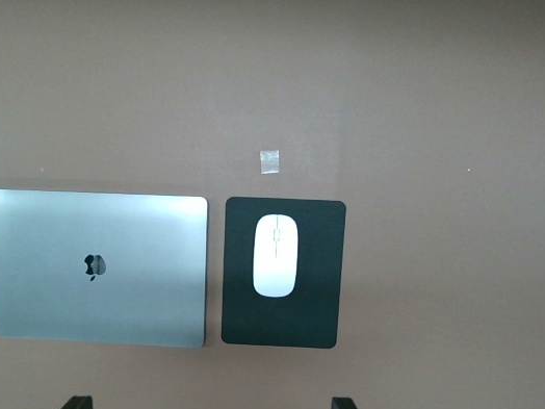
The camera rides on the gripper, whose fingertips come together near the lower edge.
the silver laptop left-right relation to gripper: left
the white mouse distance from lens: 555 millimetres
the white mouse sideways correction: right 60 millimetres
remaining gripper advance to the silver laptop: 395 millimetres
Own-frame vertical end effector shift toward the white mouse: up
